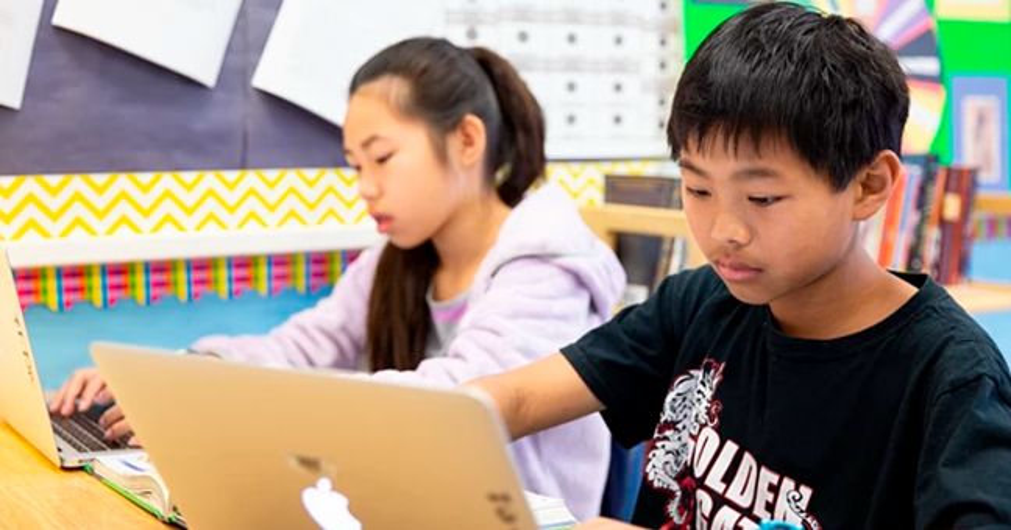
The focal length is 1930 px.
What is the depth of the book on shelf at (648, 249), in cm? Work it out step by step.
Edges: (623, 175), (638, 302)
Real size ~ 15.6 cm
Size in pixels = sqrt((638 - 623)**2 + (302 - 175)**2) = 128 px
Depth = focal length * real size / size in pixels = 1930 * 15.6 / 128 = 235.2 cm
